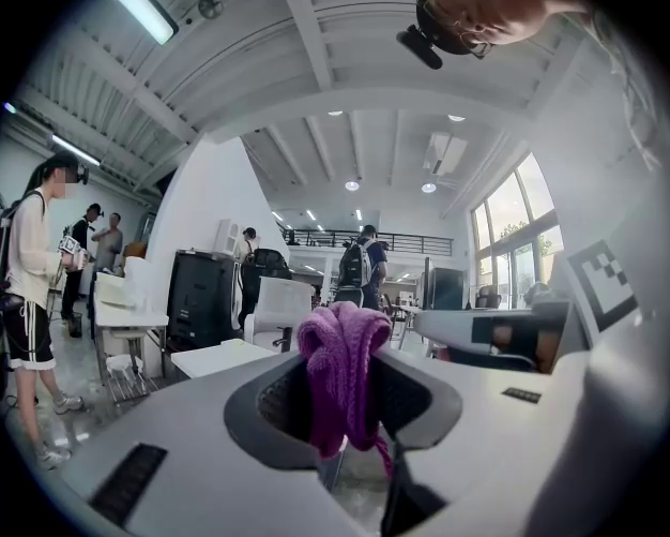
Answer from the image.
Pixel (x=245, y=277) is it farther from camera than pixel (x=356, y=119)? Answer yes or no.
no
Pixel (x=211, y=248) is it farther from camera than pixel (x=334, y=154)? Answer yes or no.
no
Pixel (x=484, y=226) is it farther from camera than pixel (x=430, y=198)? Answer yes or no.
no
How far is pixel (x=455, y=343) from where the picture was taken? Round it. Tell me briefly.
Pixel (x=455, y=343) sits about 10 cm away.
